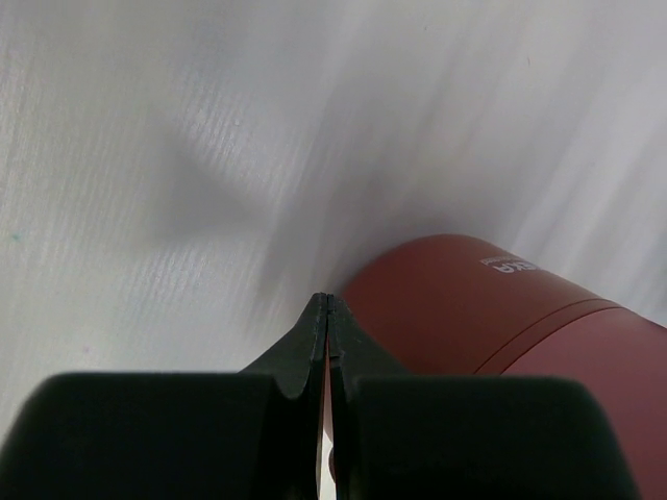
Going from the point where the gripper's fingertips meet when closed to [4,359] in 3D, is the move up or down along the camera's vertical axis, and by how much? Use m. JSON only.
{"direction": "down", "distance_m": 0.021}

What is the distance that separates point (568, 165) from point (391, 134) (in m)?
0.145

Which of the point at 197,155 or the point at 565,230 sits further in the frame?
the point at 565,230

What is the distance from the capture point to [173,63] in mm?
138

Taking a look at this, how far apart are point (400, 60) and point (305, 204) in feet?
0.247

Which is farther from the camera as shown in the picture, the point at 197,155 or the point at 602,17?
the point at 602,17

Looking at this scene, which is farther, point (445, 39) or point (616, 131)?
point (616, 131)

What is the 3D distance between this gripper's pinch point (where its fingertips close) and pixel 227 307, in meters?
0.061

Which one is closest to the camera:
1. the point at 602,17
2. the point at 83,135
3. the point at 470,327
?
the point at 83,135

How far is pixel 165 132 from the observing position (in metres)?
0.145

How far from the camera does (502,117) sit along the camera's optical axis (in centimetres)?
21.8

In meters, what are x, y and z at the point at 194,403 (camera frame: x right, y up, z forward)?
(-0.011, -0.012, 0.032)

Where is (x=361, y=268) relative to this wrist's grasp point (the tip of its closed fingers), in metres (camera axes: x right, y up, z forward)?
(0.016, 0.012, 0.066)

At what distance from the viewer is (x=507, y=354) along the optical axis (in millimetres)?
140

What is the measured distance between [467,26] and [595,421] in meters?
0.198

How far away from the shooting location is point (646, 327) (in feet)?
0.484

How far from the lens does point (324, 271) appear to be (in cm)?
20.5

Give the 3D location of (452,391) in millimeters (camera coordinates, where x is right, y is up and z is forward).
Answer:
(10, -11, 33)

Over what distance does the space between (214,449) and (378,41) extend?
0.175 metres

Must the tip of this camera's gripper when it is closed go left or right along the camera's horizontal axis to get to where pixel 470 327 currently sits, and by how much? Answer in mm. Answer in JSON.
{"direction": "right", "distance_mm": 53}

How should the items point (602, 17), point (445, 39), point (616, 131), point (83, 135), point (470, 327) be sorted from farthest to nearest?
point (616, 131), point (602, 17), point (445, 39), point (470, 327), point (83, 135)

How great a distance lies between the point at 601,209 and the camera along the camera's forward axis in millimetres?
304

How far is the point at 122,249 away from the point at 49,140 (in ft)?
0.145

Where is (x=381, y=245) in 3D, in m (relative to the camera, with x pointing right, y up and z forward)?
(0.025, 0.004, 0.215)

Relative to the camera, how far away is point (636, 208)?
0.328 meters

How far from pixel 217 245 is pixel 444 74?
131mm

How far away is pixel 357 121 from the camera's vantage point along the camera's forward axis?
0.179m
